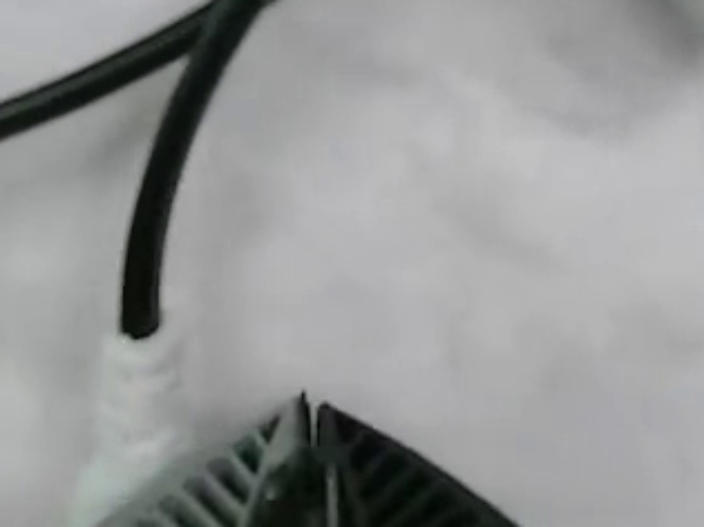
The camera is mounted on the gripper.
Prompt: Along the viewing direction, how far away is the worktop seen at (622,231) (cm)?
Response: It's 12.0 cm away.

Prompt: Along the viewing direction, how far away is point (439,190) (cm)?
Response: It's 11.6 cm away.

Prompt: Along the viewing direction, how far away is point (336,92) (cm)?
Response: It's 11.1 cm away.

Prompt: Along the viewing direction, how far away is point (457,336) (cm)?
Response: It's 12.4 cm away.

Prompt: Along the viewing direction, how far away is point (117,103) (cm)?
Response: It's 10.9 cm away.

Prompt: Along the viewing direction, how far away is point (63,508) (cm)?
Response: It's 13.0 cm away.

